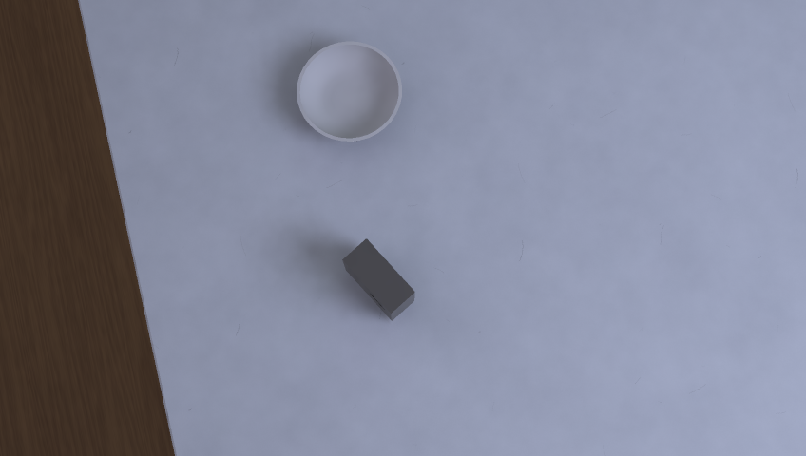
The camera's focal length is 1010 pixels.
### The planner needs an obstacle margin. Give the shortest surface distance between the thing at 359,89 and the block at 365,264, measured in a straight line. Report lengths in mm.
94 mm

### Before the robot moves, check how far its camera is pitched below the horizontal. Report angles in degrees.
78 degrees

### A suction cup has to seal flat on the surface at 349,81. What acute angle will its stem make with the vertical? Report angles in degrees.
0 degrees

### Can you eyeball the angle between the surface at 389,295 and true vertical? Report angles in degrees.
90 degrees

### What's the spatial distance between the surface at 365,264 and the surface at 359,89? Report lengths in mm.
176 mm

